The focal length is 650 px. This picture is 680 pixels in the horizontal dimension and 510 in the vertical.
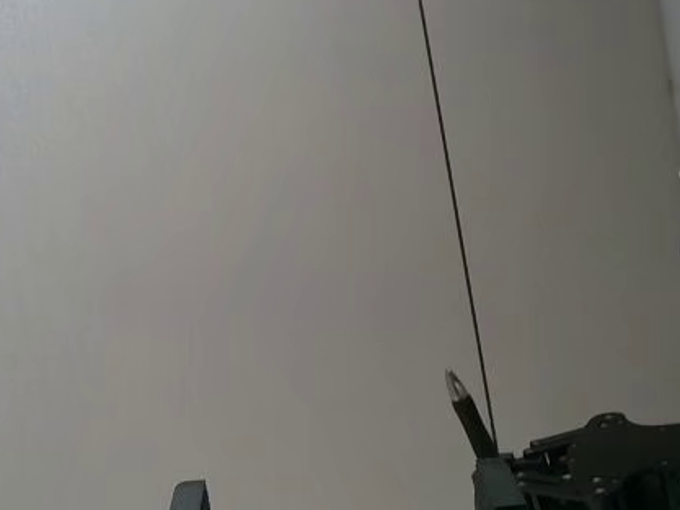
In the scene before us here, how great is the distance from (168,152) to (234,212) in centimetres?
5.9

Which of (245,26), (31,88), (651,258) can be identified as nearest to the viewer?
(31,88)

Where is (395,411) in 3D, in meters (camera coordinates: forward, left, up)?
(0.514, -0.044, -0.126)

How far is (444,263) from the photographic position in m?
0.56

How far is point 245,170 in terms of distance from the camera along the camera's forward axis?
1.454 ft

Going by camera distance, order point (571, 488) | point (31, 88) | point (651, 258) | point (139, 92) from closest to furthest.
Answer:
point (571, 488) < point (31, 88) < point (139, 92) < point (651, 258)

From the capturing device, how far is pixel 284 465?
0.45m

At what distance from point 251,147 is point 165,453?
212 millimetres

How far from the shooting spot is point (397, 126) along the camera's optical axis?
1.761 ft

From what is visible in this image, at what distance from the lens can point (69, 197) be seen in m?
0.37

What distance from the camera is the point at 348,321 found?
0.49 meters

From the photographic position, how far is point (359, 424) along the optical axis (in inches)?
19.29

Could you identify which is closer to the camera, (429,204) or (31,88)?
(31,88)

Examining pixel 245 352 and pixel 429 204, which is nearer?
pixel 245 352

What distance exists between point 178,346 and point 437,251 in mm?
249

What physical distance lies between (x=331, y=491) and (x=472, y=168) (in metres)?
0.31

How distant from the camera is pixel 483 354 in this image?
58.4 cm

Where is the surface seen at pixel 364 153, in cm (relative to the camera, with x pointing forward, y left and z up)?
(51.2, -1.9, 7.9)

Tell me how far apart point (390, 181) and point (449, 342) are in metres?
0.15

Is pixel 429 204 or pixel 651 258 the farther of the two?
pixel 651 258

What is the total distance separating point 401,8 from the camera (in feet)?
1.80

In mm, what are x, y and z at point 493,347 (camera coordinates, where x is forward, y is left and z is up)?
(594, -141, -86)

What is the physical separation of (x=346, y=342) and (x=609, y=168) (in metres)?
0.42
